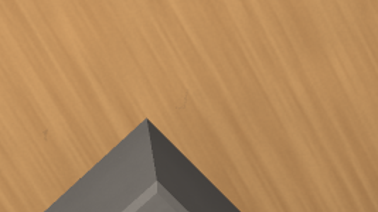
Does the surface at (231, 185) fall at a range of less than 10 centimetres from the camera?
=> Nope
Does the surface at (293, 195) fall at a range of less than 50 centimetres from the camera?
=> Yep
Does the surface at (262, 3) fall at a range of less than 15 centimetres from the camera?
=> Nope
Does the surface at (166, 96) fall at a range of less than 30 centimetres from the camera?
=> Yep
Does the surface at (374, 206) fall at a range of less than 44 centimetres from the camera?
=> Yep
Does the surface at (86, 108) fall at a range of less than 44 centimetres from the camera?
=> Yep
